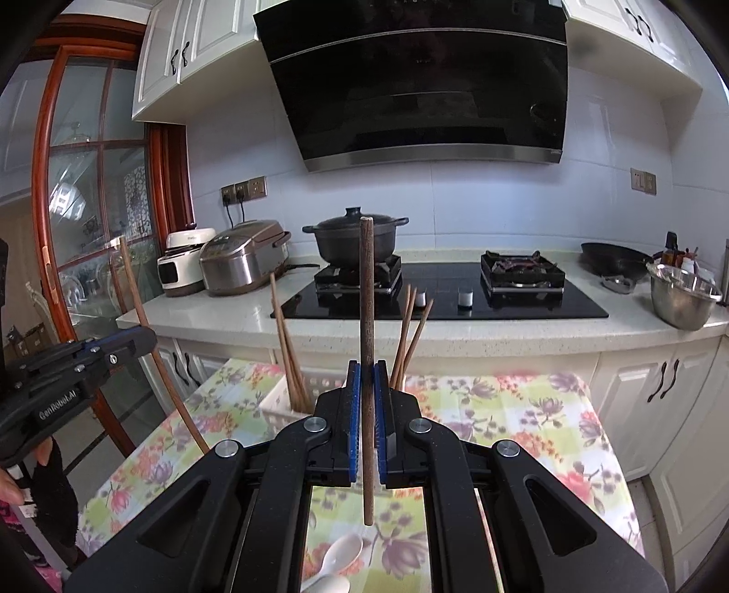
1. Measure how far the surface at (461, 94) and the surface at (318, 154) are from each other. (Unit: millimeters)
About 515 millimeters apart.
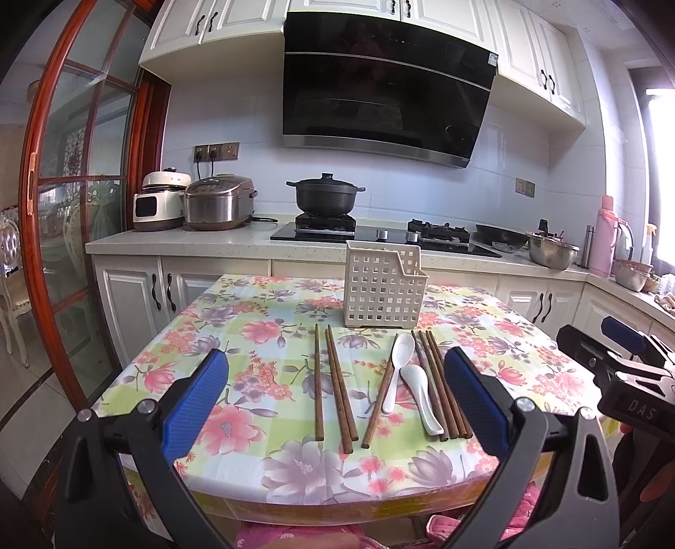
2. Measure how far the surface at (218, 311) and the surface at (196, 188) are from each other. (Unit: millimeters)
About 603 millimeters apart.
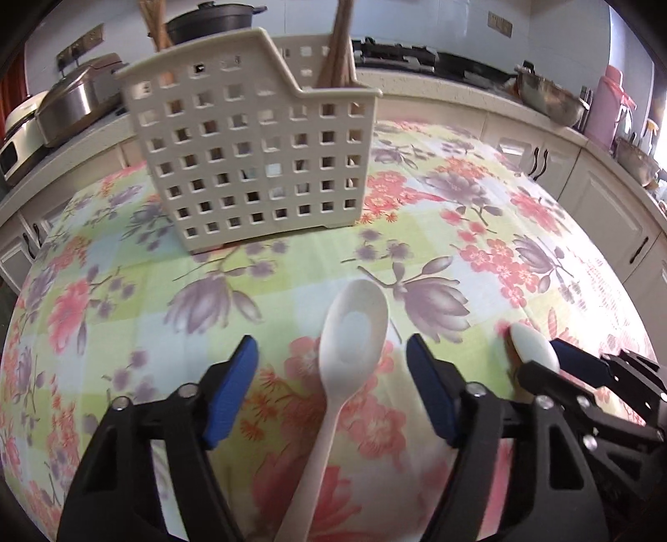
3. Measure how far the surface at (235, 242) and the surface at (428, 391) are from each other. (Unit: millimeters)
About 169 millimeters apart.
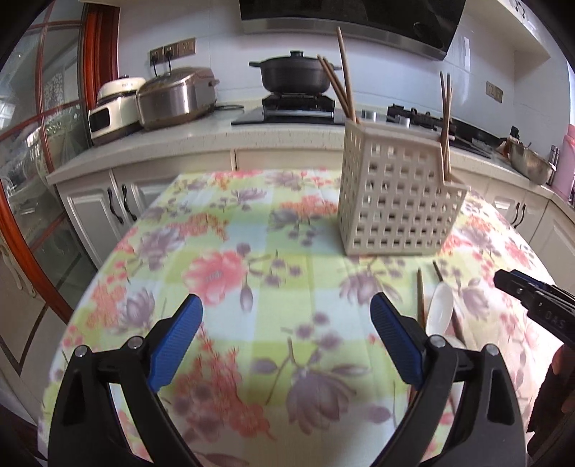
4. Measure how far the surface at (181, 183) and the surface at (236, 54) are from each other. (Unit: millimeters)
About 741 millimeters apart.
